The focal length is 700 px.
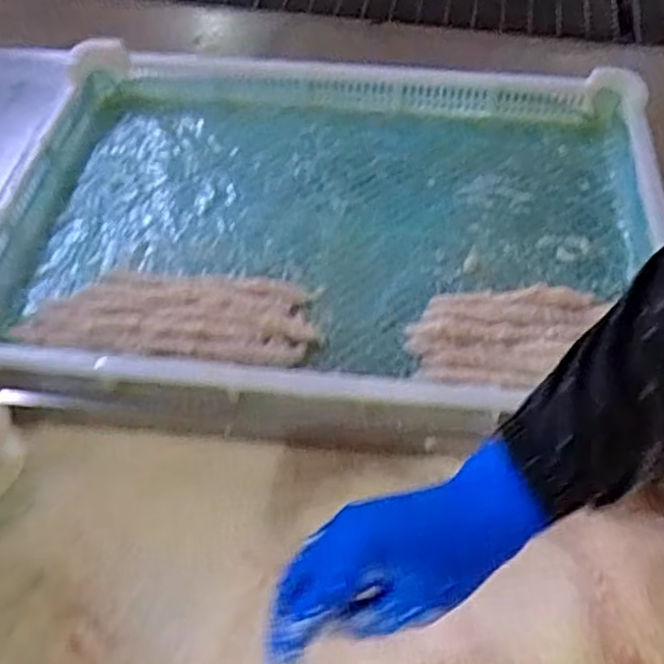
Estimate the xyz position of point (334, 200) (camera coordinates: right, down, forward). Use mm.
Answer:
(3, -127, 666)

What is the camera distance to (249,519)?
0.535 meters

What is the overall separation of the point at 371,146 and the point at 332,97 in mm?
82

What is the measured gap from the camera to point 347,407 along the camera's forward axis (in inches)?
20.14

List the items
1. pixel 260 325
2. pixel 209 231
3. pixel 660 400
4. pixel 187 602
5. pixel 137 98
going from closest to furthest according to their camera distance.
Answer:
pixel 660 400, pixel 187 602, pixel 260 325, pixel 209 231, pixel 137 98

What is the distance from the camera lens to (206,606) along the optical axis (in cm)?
51.6

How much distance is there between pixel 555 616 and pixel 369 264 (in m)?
0.313

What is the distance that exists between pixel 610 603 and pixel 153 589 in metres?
0.320

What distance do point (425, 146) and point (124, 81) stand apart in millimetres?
343

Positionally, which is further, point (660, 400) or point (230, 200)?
point (230, 200)

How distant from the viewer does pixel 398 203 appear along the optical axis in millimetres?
661

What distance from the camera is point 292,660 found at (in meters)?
0.381

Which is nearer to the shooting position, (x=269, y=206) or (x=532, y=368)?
(x=532, y=368)

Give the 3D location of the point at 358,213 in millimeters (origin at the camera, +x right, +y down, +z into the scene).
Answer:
(25, -112, 654)

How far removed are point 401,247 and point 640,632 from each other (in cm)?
35.2

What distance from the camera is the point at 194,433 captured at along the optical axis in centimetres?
54.6

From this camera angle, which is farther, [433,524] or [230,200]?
[230,200]

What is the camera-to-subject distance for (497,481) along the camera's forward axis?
1.273ft

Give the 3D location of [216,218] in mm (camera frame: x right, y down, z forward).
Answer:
(-108, -107, 655)

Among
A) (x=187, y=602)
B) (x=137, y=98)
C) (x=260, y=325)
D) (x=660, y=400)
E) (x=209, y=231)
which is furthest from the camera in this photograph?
(x=137, y=98)

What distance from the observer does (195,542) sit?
534mm

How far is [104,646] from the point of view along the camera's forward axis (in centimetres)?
50.4

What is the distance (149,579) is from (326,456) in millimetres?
156
